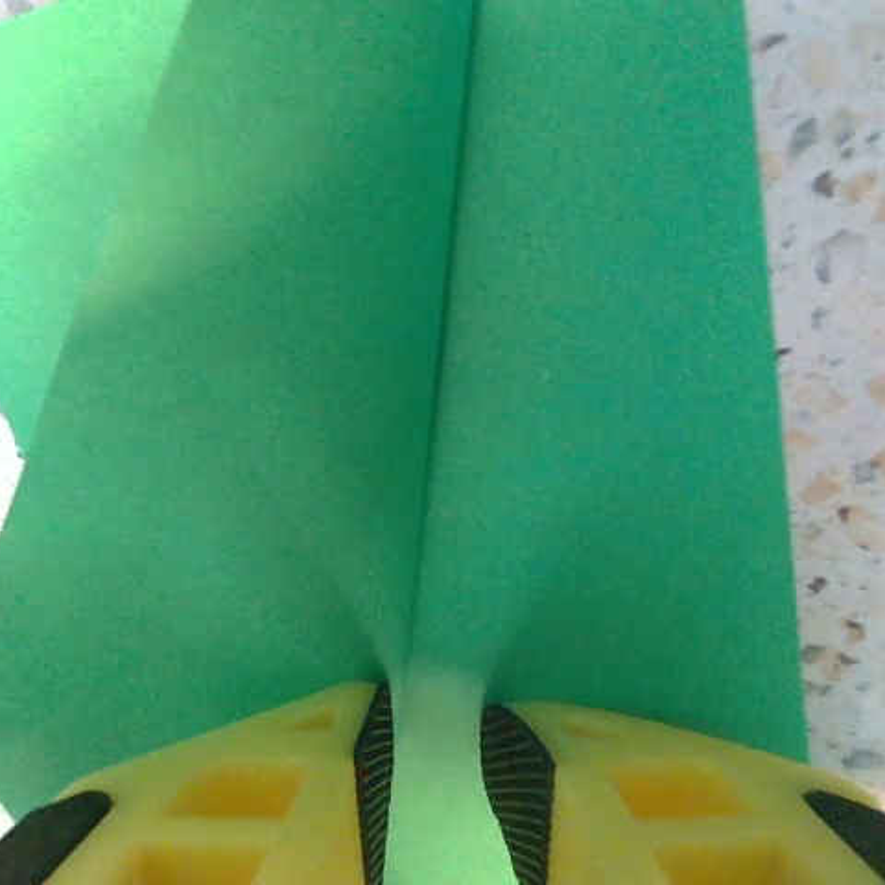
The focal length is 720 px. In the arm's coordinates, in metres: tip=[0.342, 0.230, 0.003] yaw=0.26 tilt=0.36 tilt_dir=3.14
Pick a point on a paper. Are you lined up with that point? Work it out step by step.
Paper: at (592, 369)
Where the gripper would land: (455, 718)
Offset right in the picture ≈ 0.015 m
Offset up in the picture ≈ 0.048 m
Picture right, in the arm's axes = (cos(yaw), sin(yaw)) = (cos(0.26), sin(0.26)) = (0.966, 0.257)
Picture up, in the arm's axes = (-sin(yaw), cos(yaw)) = (-0.257, 0.966)
Move = offset right · picture right + offset up · picture up = 0.015 · (0.966, 0.257) + 0.048 · (-0.257, 0.966) = (0.002, 0.050) m
Target = tip + move = (0.342, 0.230) + (0.002, 0.050) = (0.344, 0.280) m
Length of the move = √(0.002² + 0.050²) = 0.050 m
Lined up (within 0.02 m)? 0.050 ≥ 0.02, so no
